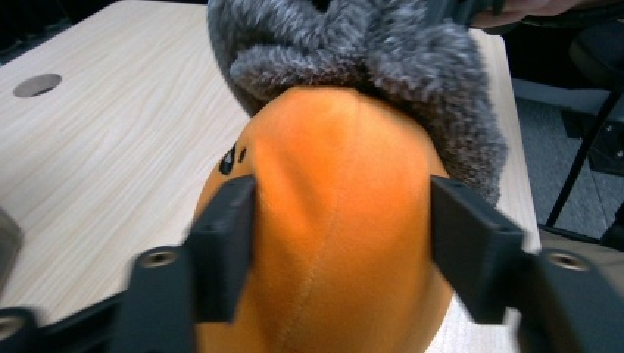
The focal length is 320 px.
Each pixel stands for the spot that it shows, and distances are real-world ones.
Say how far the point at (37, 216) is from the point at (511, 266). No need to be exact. approximately 0.31 m
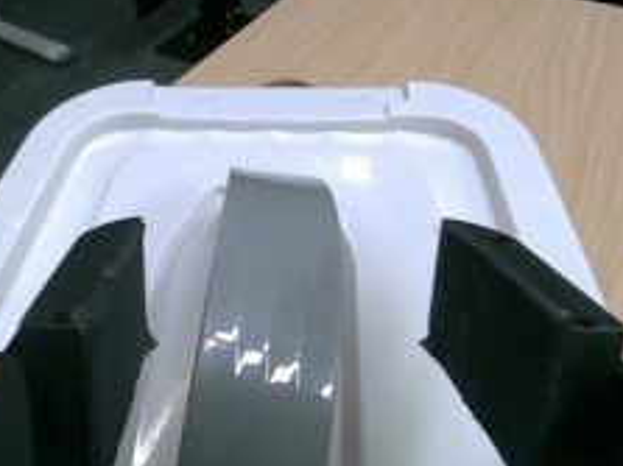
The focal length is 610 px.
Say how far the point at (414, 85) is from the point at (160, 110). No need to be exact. approximately 0.09 m
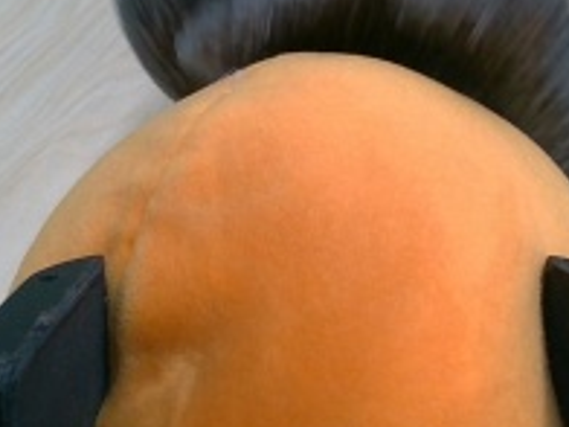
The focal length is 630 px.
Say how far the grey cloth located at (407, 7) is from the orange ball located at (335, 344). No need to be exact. approximately 0.09 m
